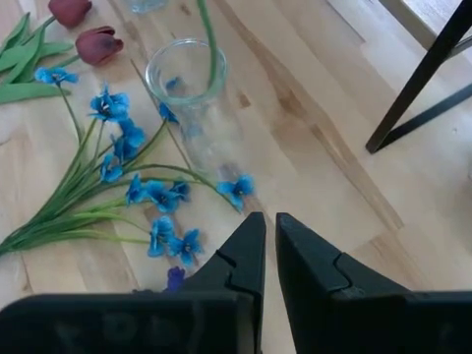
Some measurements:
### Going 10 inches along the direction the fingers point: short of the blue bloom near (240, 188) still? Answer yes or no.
no

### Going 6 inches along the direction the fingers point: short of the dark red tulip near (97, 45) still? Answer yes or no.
yes

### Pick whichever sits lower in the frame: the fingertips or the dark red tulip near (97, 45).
In the frame, the fingertips appear lower than the dark red tulip near (97, 45).

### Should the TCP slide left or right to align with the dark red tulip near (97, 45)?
My answer: left.

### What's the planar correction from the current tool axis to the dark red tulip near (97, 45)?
It's 16.6 centimeters to the left and 6.4 centimeters up.

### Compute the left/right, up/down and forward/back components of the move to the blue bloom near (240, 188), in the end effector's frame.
The TCP reaches the blue bloom near (240, 188) after a tool-frame translation of 1.6 centimeters to the left, 5.8 centimeters down and 17.0 centimeters forward.

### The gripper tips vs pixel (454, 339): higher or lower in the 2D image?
The gripper tips are higher in the 2D image.

